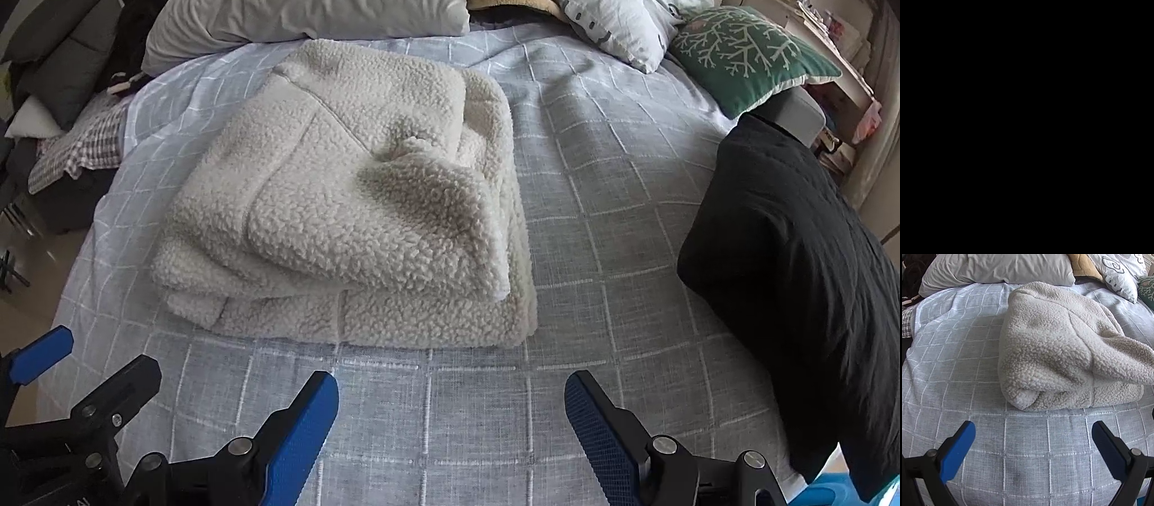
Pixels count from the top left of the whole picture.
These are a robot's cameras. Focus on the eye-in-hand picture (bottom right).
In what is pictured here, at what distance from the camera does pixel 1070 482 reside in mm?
178

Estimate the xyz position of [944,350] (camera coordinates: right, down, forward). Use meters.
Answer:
(-0.244, -0.089, 0.360)

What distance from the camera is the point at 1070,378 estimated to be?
18.8 cm

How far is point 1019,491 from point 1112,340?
291mm

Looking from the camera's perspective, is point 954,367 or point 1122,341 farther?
point 954,367

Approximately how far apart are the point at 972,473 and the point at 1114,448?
0.219m

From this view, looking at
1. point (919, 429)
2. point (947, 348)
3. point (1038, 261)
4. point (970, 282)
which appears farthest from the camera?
point (970, 282)

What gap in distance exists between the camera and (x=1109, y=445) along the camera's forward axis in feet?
0.254

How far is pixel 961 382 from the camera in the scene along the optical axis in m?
0.294

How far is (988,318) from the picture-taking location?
0.428 metres

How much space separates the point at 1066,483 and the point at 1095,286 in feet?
2.747

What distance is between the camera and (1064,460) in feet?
0.653

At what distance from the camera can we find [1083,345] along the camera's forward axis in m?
0.173

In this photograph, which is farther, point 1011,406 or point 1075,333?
point 1011,406

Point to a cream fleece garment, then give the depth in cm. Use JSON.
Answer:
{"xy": [1067, 348], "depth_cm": 17.1}

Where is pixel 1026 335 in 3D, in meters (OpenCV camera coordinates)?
(-0.002, -0.064, 0.198)

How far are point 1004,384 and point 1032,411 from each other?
0.266ft

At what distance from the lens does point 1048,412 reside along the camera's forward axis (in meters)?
0.246
